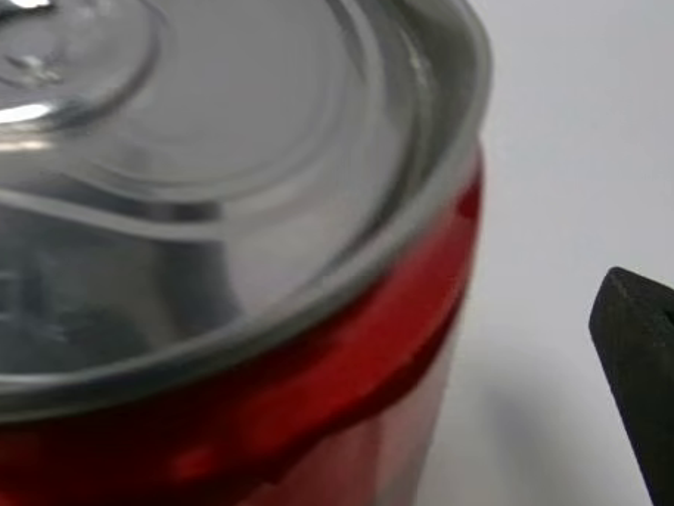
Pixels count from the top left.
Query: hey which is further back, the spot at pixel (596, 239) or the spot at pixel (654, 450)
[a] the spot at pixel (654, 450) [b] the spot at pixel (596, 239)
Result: b
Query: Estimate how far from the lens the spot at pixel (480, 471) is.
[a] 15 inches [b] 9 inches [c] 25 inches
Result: b
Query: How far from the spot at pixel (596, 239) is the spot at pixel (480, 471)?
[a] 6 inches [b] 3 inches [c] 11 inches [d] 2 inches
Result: b
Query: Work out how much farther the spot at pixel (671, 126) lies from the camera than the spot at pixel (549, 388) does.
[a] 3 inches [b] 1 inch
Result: a
